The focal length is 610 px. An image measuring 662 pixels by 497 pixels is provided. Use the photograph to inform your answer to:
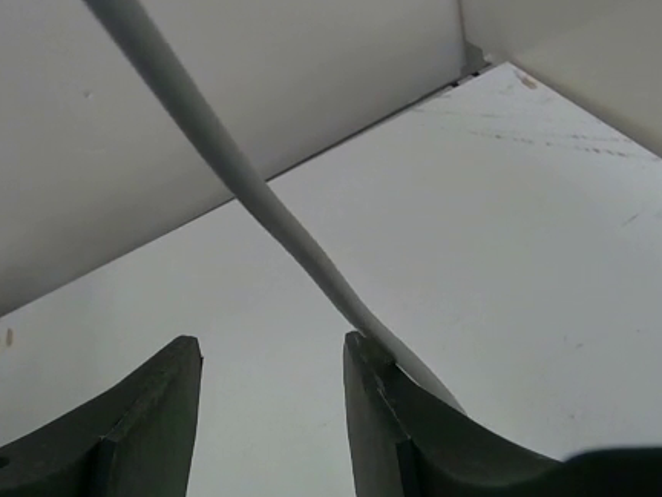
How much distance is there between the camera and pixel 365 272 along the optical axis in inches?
22.54

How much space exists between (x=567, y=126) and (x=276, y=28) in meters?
0.343

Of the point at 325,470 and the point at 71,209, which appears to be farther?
the point at 71,209

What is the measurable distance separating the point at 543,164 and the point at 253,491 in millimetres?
404

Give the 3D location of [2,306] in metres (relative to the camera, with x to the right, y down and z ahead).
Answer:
(-0.439, 0.077, 0.777)

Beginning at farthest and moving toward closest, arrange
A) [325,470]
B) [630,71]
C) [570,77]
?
[570,77] > [630,71] > [325,470]

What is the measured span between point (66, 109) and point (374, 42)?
38.4 cm

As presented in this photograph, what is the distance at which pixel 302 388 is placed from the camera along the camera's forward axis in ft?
1.640

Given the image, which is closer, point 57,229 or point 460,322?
point 460,322

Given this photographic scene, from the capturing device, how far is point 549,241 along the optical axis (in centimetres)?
53.2

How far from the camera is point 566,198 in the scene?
0.562 m

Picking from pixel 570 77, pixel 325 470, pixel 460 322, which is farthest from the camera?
pixel 570 77

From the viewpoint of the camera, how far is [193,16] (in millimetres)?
669

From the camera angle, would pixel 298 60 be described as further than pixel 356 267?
Yes

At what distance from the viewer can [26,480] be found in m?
0.060

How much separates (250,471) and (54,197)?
44.7cm

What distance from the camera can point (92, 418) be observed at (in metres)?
0.090

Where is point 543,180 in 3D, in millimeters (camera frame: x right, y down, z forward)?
(200, -64, 587)

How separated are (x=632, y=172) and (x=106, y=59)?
0.544m

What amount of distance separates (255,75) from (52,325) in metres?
0.378

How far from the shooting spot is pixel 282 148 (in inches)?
31.97

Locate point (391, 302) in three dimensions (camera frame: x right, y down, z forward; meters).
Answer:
(0.052, 0.048, 0.537)

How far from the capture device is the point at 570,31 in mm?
613
